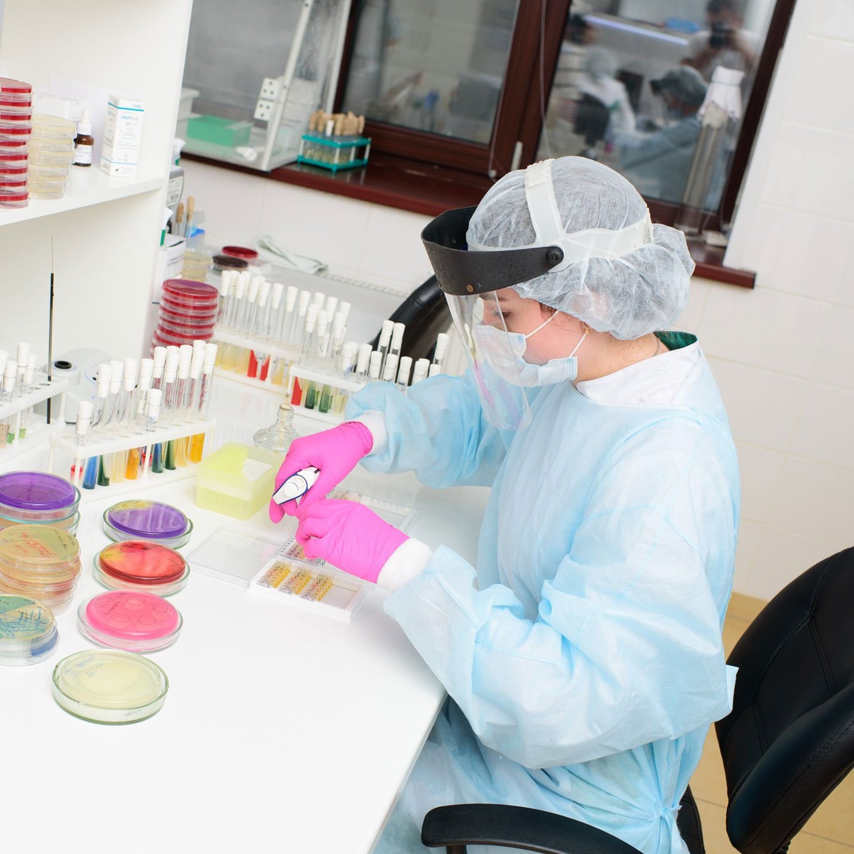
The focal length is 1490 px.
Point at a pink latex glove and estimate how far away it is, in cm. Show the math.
Location: (349, 537)
Endpoints: (300, 520), (392, 552)
Size in pixels = sqrt((392 - 300)^2 + (552 - 520)^2) = 97 px
True size ≈ 11.0 cm
Depth = focal length * true size / size in pixels = 1490 * 11.0 / 97 = 169.0 cm
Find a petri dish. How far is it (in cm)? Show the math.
Location: (109, 686)
Endpoints: (53, 681), (166, 691)
Size in pixels = sqrt((166 - 53)^2 + (691 - 681)^2) = 113 px
True size ≈ 11.3 cm
Depth = focal length * true size / size in pixels = 1490 * 11.3 / 113 = 149.0 cm
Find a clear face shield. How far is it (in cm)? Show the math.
Location: (491, 359)
Endpoints: (470, 297), (515, 429)
Size in pixels = sqrt((515 - 470)^2 + (429 - 297)^2) = 139 px
True size ≈ 16.1 cm
Depth = focal length * true size / size in pixels = 1490 * 16.1 / 139 = 172.6 cm
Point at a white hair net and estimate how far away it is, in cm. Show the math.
Location: (593, 280)
Endpoints: (494, 186), (683, 309)
Size in pixels = sqrt((683 - 494)^2 + (309 - 186)^2) = 225 px
True size ≈ 24.6 cm
Depth = focal length * true size / size in pixels = 1490 * 24.6 / 225 = 162.9 cm
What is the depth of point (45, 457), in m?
1.845
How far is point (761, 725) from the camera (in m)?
1.771
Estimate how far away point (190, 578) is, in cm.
169.9
